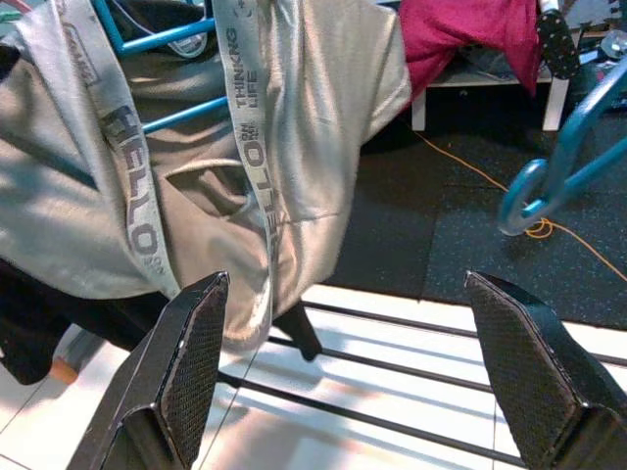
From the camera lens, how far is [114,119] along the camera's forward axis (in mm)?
233

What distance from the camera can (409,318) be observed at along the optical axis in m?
0.931

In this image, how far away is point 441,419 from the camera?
74.8 cm

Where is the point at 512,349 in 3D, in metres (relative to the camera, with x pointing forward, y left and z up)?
(0.088, -0.044, -0.027)

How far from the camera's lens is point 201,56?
0.261 meters

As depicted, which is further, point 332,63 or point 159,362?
point 332,63

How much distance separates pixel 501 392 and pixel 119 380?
83 mm

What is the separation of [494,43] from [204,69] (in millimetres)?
1044

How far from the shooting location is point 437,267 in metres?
1.014

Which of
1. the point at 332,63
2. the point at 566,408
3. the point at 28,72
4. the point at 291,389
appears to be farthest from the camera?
the point at 291,389

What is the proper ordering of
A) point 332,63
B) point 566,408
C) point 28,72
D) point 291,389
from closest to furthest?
point 566,408 → point 28,72 → point 332,63 → point 291,389

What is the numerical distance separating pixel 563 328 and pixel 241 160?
0.793ft

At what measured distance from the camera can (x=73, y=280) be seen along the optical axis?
0.878 feet

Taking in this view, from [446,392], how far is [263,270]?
2.067ft

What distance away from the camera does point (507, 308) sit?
90 mm

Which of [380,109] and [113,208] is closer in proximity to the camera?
[113,208]

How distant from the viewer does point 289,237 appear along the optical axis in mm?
350

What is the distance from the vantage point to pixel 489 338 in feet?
0.329

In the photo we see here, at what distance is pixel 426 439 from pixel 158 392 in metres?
0.787

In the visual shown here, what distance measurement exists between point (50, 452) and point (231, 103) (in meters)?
0.990

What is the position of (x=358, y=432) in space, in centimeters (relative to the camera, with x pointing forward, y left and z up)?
(76.5, -8.4, -39.6)

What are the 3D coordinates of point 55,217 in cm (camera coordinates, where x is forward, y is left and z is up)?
(24.4, 16.1, 0.6)
